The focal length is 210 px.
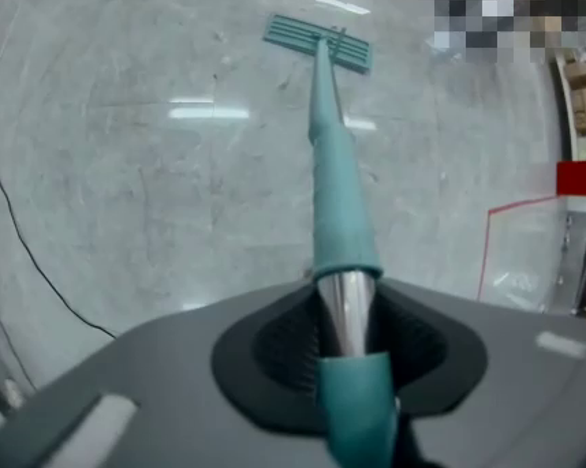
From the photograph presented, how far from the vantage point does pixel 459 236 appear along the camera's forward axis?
0.715m

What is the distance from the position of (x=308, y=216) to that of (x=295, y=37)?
527 millimetres

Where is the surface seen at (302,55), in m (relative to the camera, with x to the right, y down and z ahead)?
(0.005, -0.501, 0.446)

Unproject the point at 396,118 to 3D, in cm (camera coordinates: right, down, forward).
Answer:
(33.5, -37.5, 54.1)

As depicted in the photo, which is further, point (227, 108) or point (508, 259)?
point (508, 259)

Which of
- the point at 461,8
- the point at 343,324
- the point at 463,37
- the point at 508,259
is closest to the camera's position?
the point at 343,324

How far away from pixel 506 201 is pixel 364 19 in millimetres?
1168

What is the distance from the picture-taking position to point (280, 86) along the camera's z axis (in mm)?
466

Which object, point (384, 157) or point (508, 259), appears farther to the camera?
point (508, 259)

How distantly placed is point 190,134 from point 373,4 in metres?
0.785

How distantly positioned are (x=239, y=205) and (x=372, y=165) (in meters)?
0.402

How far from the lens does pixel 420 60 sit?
0.496 m

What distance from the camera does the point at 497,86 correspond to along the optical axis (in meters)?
0.580

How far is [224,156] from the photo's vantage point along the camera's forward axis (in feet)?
1.621

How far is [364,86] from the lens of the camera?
49.8 cm

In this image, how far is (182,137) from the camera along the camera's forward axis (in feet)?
1.522

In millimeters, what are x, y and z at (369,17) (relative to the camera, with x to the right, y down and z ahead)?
(233, -745, 426)

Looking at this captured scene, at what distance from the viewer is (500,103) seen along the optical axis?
0.608m

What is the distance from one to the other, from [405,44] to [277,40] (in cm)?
48.8

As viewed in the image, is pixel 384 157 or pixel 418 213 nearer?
pixel 384 157

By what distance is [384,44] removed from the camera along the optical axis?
0.463m

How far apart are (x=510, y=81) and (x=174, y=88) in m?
1.741

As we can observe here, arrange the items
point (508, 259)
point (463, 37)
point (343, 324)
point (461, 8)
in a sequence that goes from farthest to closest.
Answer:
point (508, 259)
point (463, 37)
point (461, 8)
point (343, 324)
